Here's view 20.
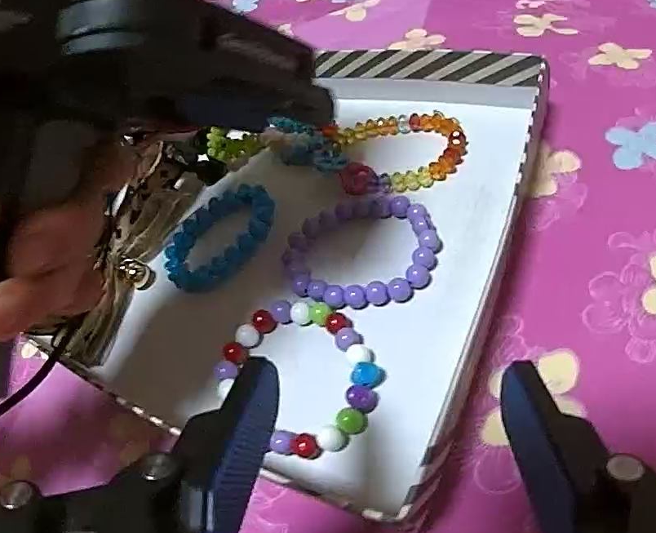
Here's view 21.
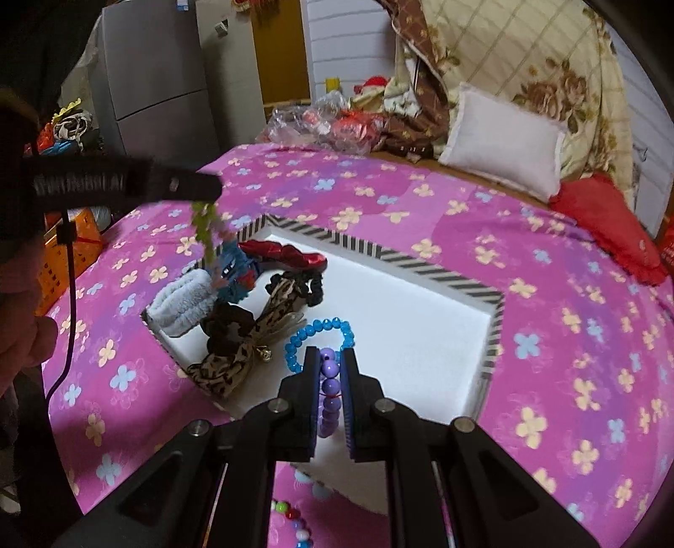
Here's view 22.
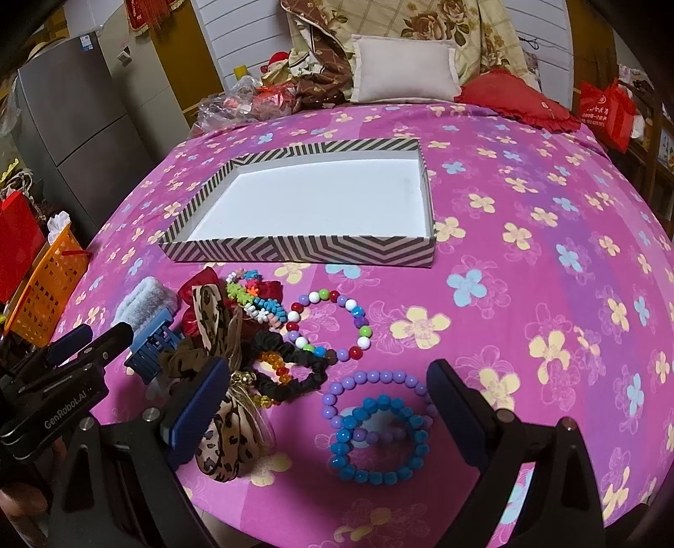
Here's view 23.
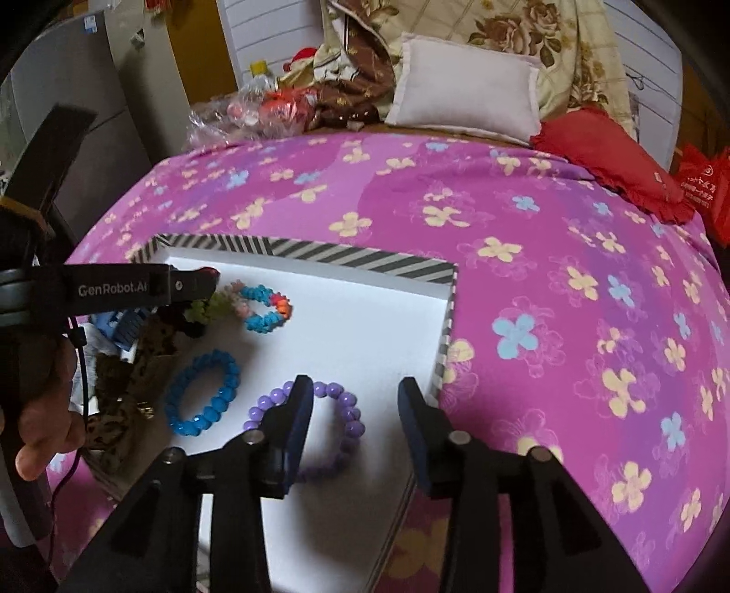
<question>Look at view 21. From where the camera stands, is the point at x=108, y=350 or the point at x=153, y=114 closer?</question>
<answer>the point at x=108, y=350</answer>
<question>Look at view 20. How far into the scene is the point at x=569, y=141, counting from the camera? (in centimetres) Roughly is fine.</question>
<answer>23 cm</answer>
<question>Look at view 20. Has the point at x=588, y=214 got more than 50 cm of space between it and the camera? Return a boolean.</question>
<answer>false</answer>
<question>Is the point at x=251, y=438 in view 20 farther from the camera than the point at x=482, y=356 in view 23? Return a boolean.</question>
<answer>false</answer>
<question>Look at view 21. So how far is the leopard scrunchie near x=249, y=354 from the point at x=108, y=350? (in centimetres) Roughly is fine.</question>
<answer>22 cm</answer>
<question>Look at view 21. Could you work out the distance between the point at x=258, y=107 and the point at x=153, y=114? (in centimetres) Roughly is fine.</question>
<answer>62 cm</answer>
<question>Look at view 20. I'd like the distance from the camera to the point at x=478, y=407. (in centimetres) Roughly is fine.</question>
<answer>17 cm</answer>
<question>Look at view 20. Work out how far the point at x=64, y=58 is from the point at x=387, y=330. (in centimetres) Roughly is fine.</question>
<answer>15 cm</answer>
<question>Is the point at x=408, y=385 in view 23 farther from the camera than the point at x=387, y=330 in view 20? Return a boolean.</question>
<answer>false</answer>
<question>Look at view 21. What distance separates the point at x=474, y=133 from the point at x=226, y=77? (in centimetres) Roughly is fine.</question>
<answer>149 cm</answer>
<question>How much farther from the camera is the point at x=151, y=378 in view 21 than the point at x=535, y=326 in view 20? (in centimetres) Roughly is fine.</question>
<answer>4 cm</answer>
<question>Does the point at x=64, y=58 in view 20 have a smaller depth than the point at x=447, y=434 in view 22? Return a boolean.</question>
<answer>true</answer>
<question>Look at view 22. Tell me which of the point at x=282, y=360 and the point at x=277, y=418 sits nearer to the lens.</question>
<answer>the point at x=277, y=418</answer>
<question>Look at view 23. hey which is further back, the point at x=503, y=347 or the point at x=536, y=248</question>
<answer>the point at x=536, y=248</answer>
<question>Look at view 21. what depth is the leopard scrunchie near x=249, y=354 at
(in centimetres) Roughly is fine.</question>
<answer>22 cm</answer>
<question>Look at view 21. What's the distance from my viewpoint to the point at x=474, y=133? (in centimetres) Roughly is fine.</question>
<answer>60 cm</answer>
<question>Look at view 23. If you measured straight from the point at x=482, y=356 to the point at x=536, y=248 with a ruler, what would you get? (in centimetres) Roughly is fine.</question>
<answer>14 cm</answer>
